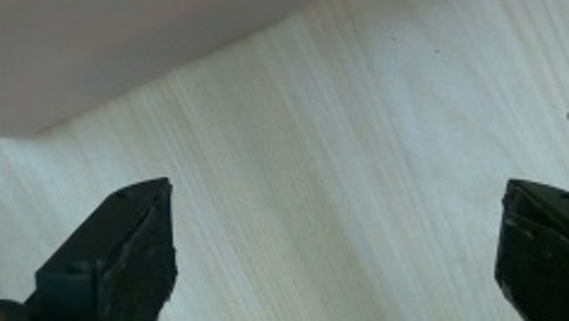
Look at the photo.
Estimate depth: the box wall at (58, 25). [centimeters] approx. 10.8 cm
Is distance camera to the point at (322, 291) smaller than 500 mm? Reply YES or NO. YES
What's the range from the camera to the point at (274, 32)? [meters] approx. 0.215 m
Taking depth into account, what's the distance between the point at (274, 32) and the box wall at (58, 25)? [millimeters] approx. 117 mm
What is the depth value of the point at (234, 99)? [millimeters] approx. 213 mm
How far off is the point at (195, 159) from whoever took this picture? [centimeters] approx. 21.1 cm
